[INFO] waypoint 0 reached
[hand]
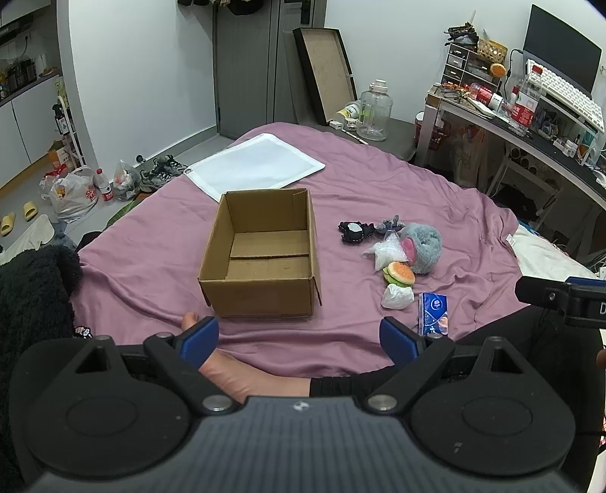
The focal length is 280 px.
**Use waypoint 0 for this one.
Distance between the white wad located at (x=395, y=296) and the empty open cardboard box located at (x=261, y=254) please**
0.239 m

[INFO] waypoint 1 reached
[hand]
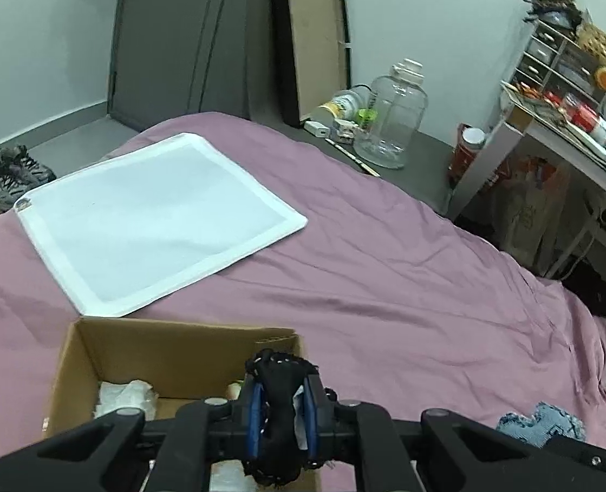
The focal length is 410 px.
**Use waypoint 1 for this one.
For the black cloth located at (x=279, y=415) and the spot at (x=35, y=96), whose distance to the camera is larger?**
the spot at (x=35, y=96)

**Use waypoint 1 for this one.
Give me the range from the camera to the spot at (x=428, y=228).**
0.573 m

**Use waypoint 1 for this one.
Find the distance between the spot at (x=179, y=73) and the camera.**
1.311 m

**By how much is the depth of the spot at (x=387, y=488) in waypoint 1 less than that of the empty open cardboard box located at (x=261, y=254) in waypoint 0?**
0.432 m

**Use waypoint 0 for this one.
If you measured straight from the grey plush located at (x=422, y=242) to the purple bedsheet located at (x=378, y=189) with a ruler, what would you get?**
0.228 m

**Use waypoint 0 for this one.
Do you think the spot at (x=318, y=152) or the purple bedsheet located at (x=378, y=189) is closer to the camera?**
the purple bedsheet located at (x=378, y=189)

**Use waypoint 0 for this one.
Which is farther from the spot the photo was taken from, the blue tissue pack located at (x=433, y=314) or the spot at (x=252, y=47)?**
the spot at (x=252, y=47)

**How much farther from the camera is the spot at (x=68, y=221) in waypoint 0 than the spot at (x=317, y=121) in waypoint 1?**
0.289 m

